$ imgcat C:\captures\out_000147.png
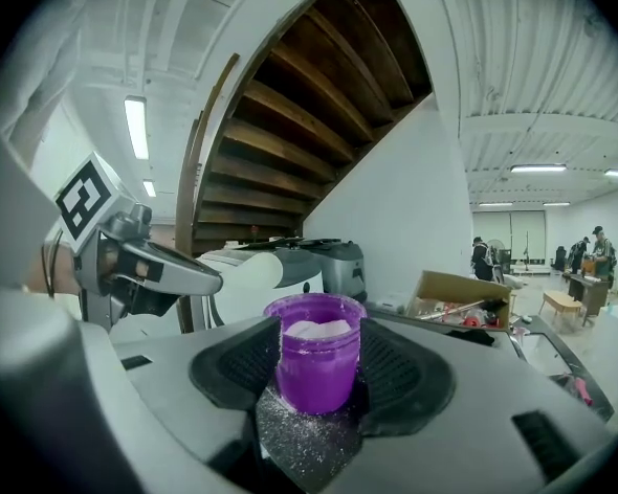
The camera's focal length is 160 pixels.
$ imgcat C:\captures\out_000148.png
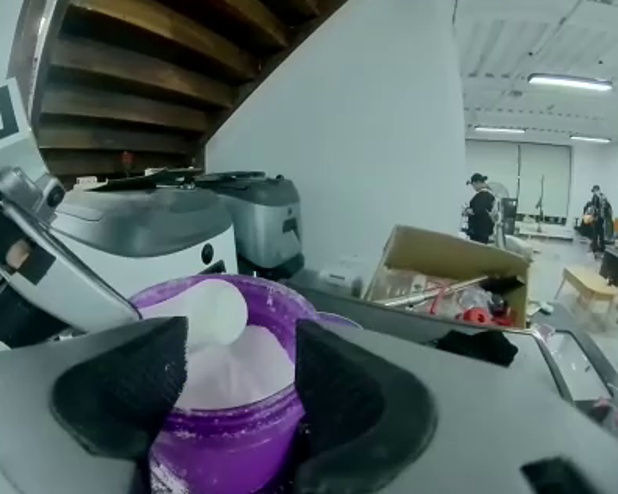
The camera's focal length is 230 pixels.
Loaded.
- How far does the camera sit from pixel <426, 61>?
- 104.9 centimetres
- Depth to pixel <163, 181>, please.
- 49.4 centimetres
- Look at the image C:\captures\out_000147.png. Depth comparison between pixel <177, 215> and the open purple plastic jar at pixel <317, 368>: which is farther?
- pixel <177, 215>
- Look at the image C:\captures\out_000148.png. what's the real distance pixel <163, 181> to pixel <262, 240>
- 61.5 centimetres
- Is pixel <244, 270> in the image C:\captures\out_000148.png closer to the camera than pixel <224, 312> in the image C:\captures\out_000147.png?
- no
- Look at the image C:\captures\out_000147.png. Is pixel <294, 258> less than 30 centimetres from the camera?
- no
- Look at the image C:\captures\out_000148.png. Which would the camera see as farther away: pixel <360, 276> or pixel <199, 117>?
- pixel <199, 117>
